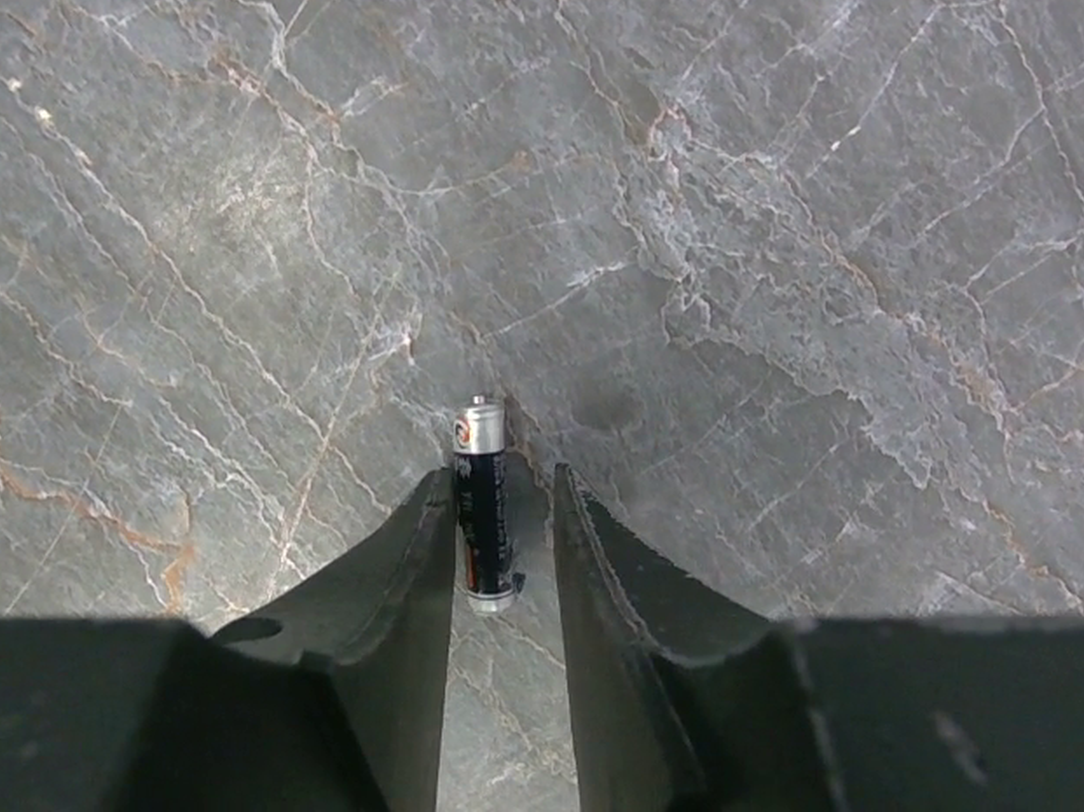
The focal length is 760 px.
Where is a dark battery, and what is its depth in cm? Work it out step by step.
Pixel: (480, 418)
Edge pixels: (475, 397), (488, 611)
Span in pixels = √((488 − 475)² + (611 − 397)²) = 214 px
Physical span ≈ 4.4 cm
Distance = focal length × physical span / span in pixels = 760 × 4.4 / 214 = 15.6 cm
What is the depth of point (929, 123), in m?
0.153
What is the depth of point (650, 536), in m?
0.160
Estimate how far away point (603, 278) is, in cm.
15.2
